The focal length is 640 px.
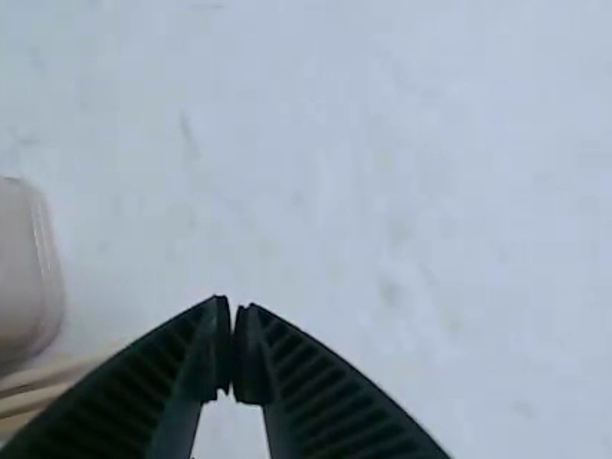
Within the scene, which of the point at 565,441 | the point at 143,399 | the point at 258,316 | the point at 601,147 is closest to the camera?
the point at 143,399

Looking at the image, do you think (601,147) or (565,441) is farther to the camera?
(601,147)

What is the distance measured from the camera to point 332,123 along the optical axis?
0.267m

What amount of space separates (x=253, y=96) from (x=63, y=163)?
0.085 metres

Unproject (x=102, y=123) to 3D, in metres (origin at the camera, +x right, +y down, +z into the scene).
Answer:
(-0.087, -0.045, 0.272)

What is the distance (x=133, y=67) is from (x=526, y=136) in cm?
16.7

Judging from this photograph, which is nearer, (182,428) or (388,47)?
(182,428)

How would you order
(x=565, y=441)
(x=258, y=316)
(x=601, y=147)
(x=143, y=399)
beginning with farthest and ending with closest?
(x=601, y=147) → (x=565, y=441) → (x=258, y=316) → (x=143, y=399)

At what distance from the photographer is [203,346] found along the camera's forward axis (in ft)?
0.393

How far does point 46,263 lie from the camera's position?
0.820 feet

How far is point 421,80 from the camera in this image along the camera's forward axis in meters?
0.270

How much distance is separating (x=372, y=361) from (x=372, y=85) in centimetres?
11.4

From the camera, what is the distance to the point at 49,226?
0.852ft

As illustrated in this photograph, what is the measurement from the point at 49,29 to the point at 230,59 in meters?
0.086

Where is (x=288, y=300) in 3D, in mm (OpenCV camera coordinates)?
(-7, 27, 245)

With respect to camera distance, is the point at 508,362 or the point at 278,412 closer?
the point at 278,412

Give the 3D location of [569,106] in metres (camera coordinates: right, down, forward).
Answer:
(0.104, -0.049, 0.264)

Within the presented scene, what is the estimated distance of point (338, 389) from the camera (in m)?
0.107

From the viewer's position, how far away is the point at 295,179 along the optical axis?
0.854 feet

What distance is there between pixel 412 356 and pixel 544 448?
0.174 feet

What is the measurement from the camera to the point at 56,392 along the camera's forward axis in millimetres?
238

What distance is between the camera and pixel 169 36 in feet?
0.929

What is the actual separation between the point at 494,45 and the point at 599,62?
0.042 metres
